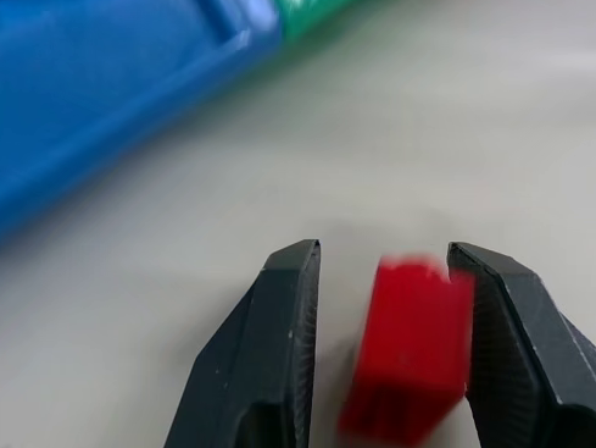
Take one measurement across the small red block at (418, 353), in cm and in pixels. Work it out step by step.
Real span ≈ 1.6 cm
Edge pixels: (361, 340), (469, 366)
Apparent span = √((469 - 361)² + (366 - 340)²) = 111 px
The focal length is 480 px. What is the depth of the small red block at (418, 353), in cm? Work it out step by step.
Distance = focal length × real span / apparent span = 480 × 1.6 / 111 = 6.9 cm
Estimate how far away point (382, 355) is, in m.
0.069
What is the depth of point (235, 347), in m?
0.065
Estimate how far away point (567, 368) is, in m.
0.061
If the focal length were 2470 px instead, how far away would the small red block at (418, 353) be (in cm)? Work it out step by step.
Distance = focal length × real span / apparent span = 2470 × 1.6 / 111 = 35.6 cm
